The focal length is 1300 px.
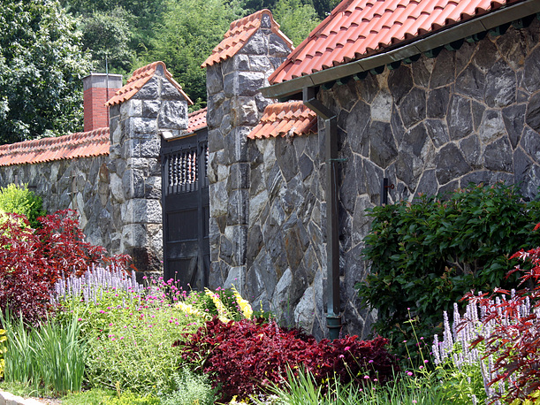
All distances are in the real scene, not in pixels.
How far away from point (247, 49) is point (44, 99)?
81.7ft

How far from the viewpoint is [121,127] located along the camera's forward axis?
23124 millimetres

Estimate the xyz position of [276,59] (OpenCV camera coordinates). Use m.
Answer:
(0.09, -2.03, 18.47)

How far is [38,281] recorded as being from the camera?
15.4m

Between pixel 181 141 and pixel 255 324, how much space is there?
10.1 meters

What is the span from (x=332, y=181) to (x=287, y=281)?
2.69m

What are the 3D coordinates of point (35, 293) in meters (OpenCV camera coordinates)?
(-2.70, 1.05, 14.97)

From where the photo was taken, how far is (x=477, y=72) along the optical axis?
10.9 meters

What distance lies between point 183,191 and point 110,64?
121 feet

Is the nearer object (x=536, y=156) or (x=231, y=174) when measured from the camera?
(x=536, y=156)

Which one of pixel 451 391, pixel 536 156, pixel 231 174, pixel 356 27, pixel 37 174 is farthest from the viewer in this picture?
pixel 37 174

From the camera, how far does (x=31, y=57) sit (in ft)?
135

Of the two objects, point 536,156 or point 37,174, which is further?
point 37,174

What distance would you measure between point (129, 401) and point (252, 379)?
72.2 inches

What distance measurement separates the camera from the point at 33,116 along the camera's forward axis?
137 ft

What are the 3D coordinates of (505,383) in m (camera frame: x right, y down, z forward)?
(1.28, 0.98, 7.00)

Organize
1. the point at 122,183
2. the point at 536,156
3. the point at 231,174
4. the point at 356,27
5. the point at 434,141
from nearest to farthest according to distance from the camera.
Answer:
the point at 536,156 → the point at 434,141 → the point at 356,27 → the point at 231,174 → the point at 122,183

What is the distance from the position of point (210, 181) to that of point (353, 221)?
5894mm

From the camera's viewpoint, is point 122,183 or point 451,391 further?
point 122,183

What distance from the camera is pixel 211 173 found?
1920 centimetres

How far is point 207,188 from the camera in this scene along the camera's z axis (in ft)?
66.4

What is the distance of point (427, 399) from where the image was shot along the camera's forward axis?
27.1 feet

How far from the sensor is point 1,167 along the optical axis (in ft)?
104
